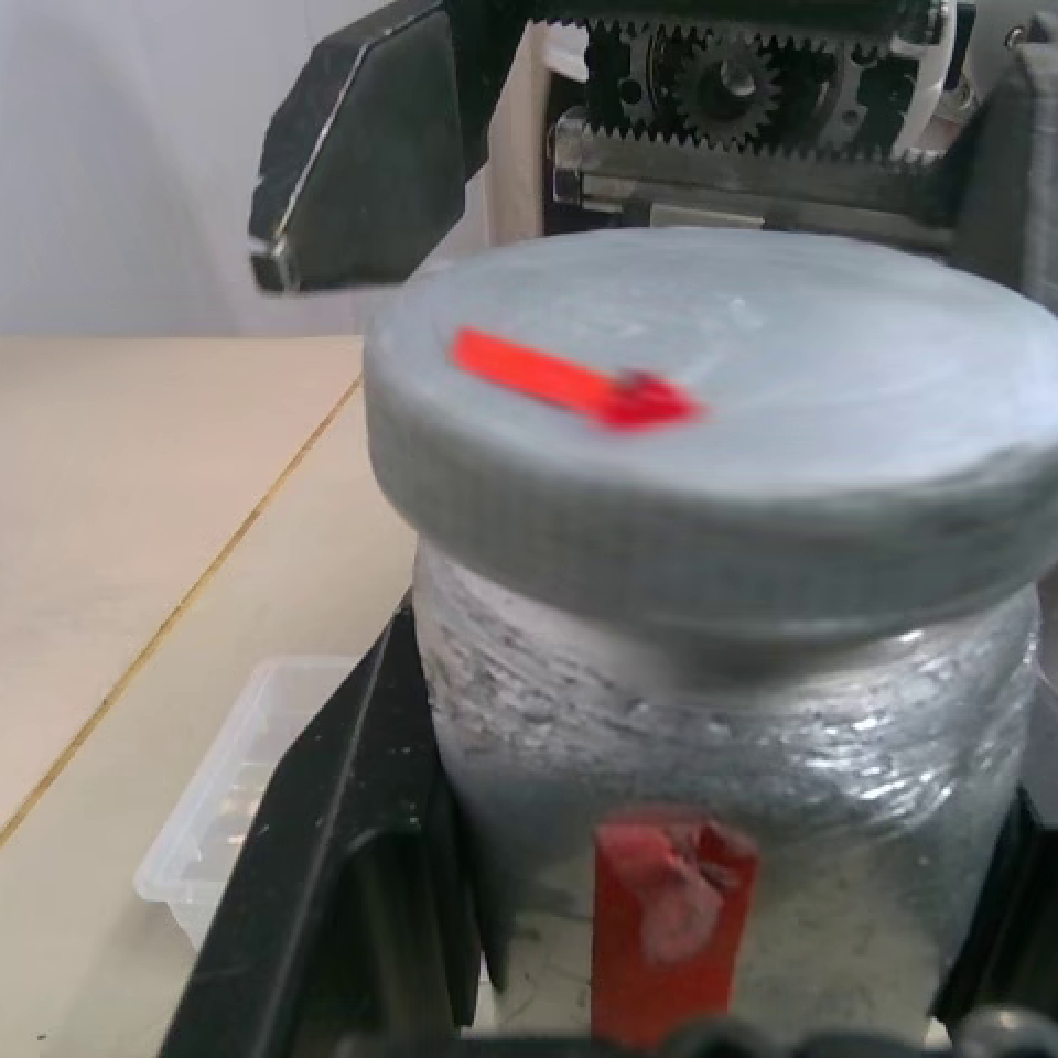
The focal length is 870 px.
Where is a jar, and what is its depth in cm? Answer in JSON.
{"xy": [774, 699], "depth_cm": 5.3}
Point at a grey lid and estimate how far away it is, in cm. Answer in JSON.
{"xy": [902, 519], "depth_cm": 5.2}
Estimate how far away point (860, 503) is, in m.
0.052
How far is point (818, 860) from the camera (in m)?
0.056
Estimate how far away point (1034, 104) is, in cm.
8.2
